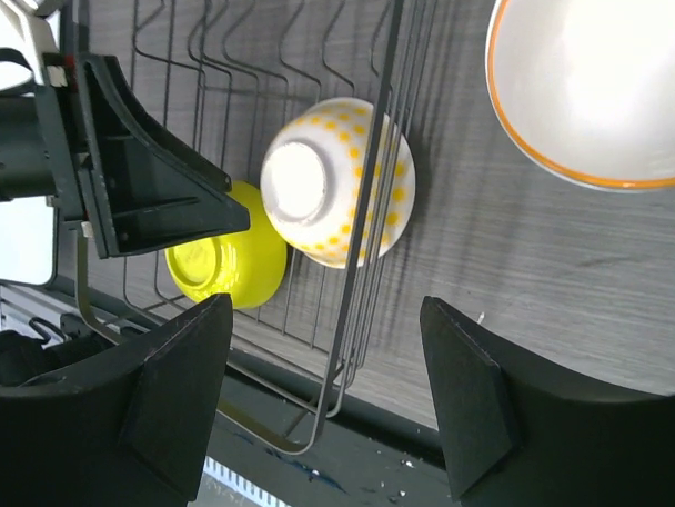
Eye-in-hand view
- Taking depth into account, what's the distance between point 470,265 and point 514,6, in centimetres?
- roughly 16.4 cm
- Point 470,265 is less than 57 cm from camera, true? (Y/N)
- Y
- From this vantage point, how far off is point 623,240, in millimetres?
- That's 252 mm.
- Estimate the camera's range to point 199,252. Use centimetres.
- 33.8 cm, roughly.
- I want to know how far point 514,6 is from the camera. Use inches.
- Looks like 7.2 in.
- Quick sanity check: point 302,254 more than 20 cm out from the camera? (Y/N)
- Y
